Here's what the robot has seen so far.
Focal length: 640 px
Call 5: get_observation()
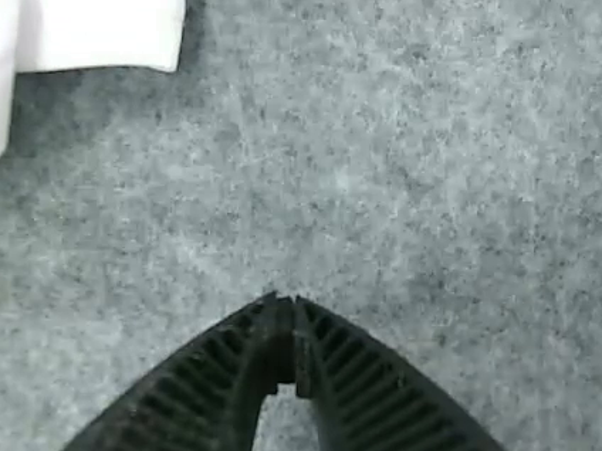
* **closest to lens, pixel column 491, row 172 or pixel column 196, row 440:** Pixel column 196, row 440
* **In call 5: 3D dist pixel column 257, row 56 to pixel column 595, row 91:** 3.3 in
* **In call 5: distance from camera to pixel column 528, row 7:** 6.2 in
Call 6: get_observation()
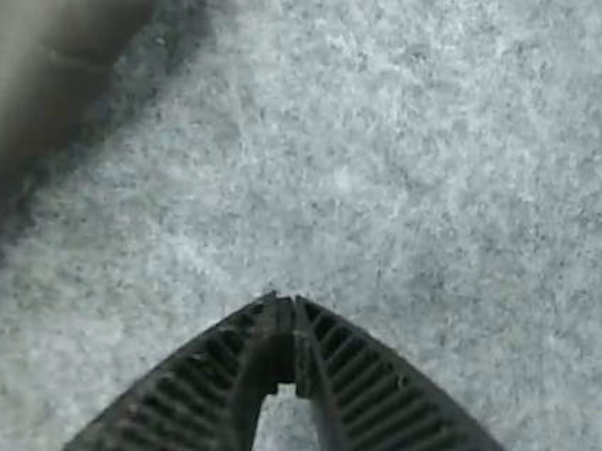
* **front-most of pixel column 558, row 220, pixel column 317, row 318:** Pixel column 317, row 318
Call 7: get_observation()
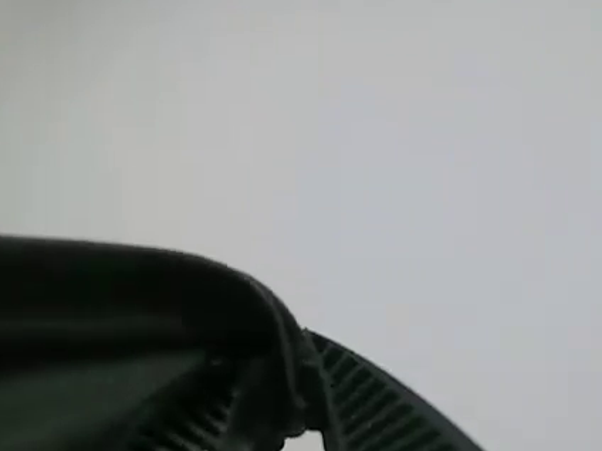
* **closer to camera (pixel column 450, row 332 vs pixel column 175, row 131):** Pixel column 450, row 332
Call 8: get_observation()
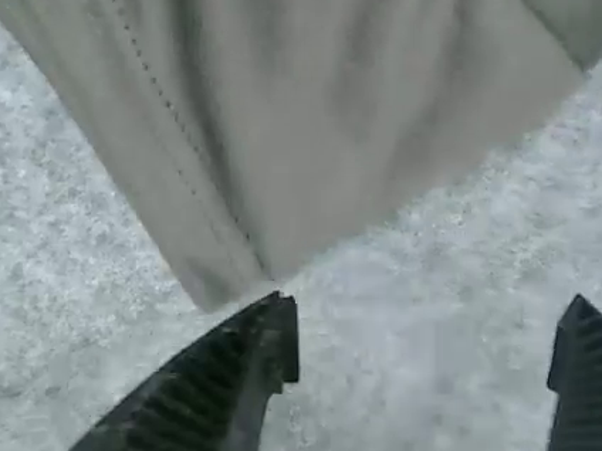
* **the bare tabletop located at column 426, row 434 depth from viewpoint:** 8.0 in
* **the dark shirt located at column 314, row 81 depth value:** 6.4 in
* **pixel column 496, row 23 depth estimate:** 6.4 in
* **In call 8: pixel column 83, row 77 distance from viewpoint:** 6.0 in
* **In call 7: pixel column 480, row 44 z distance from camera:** 17.4 in
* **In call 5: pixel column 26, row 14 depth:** 5.9 in
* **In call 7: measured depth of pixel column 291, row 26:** 19.8 in
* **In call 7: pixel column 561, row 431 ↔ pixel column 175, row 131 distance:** 13.8 in
